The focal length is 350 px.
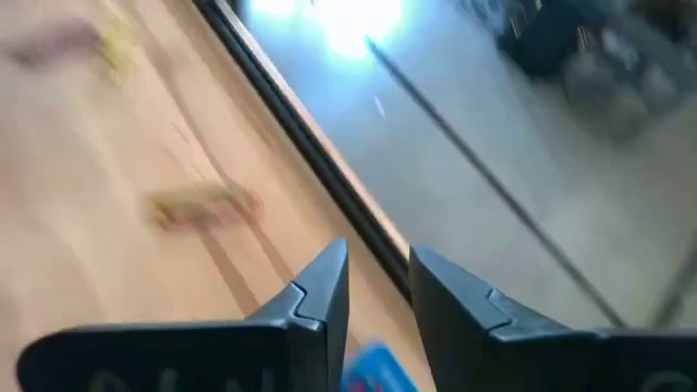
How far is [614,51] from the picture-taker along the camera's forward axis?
2.542m

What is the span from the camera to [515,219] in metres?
1.726

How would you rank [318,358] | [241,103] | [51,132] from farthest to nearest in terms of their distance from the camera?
[241,103], [51,132], [318,358]

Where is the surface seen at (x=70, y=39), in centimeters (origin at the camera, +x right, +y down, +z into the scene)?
(-32.6, -17.7, 39.8)

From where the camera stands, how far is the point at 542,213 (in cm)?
181.2

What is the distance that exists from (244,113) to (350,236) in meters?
0.196

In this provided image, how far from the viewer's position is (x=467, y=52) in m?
2.437

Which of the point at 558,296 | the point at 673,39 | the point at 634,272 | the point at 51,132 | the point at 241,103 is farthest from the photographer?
the point at 673,39

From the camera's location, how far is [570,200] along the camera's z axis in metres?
1.936

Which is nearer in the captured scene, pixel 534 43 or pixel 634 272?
pixel 634 272

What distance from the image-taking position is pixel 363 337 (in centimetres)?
32.7

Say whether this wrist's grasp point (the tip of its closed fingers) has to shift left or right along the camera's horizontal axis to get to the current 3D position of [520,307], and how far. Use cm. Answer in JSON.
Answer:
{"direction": "right", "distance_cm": 2.1}

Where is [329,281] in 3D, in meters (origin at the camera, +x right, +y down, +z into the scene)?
(-0.006, 0.019, 0.077)

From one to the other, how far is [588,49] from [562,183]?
129.0cm

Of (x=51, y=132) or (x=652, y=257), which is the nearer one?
(x=51, y=132)

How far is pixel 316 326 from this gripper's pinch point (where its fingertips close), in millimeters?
54

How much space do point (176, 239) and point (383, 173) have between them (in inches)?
52.70

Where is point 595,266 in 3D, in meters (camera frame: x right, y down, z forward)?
(1.181, 0.350, 1.727)

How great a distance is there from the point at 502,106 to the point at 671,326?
56.53 inches

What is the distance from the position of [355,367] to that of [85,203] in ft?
0.903

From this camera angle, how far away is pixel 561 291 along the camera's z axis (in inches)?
61.97

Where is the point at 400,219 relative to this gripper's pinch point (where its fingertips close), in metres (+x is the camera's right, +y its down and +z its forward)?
(0.179, 0.084, 1.400)

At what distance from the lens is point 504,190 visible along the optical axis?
71.51 inches

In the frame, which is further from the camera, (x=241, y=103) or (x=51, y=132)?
(x=241, y=103)

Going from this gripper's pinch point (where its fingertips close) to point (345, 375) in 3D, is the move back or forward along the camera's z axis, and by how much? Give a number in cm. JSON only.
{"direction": "forward", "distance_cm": 15.4}

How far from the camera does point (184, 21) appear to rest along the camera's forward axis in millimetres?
473

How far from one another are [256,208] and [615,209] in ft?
7.604
